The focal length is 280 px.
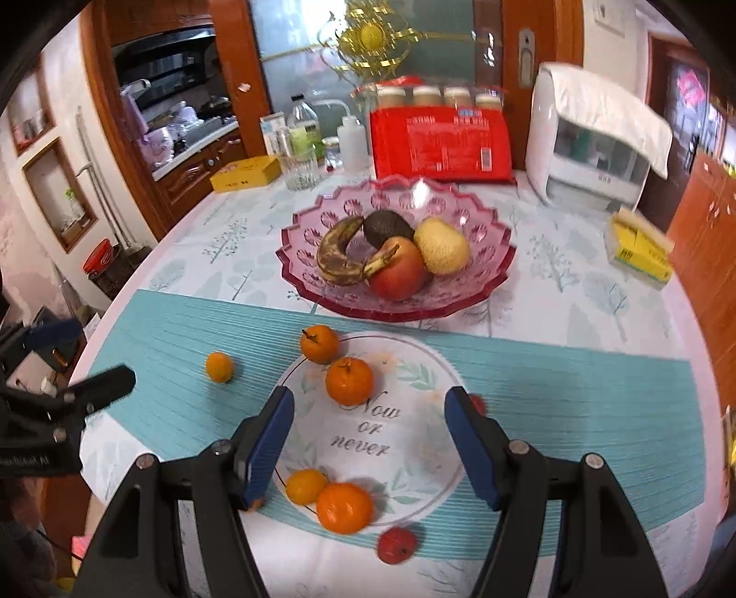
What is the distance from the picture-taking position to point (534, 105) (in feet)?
1.220

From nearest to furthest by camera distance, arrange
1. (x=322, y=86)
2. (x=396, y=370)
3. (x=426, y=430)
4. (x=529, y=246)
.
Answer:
(x=426, y=430), (x=396, y=370), (x=529, y=246), (x=322, y=86)

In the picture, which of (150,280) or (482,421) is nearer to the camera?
(482,421)

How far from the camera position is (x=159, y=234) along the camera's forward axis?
1.077m

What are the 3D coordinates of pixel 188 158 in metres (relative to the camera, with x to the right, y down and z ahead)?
(-0.993, -0.872, 1.132)

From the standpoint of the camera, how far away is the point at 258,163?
585mm

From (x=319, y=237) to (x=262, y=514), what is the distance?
0.332 meters

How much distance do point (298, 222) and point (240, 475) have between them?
1.086 ft

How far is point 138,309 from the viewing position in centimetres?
38.1

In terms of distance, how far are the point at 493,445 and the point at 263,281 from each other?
37.2cm

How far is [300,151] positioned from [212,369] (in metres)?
0.542

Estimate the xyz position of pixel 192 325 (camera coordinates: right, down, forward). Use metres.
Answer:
(-0.249, 0.013, 0.342)

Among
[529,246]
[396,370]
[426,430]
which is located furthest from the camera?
[529,246]

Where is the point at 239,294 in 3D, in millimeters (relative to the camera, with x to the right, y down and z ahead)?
(-183, -32, 369)

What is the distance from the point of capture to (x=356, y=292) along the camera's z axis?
298mm

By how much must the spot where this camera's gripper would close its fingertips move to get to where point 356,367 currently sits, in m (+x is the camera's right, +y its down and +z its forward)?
(-0.012, 0.009, 0.116)

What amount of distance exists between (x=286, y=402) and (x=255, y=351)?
231 millimetres

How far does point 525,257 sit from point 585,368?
0.611 feet

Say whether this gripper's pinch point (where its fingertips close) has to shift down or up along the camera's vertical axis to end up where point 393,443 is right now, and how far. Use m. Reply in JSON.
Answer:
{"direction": "down", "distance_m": 0.077}

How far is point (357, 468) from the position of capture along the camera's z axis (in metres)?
0.221

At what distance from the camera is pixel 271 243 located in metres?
0.434

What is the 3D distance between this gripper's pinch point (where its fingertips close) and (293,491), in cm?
13.7

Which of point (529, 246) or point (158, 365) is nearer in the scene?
point (158, 365)

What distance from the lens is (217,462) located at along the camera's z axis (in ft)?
0.207

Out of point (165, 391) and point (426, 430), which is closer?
point (426, 430)

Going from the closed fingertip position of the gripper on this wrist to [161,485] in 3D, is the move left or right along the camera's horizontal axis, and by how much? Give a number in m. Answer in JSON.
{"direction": "left", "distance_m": 0.060}

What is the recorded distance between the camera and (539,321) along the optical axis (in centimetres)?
29.4
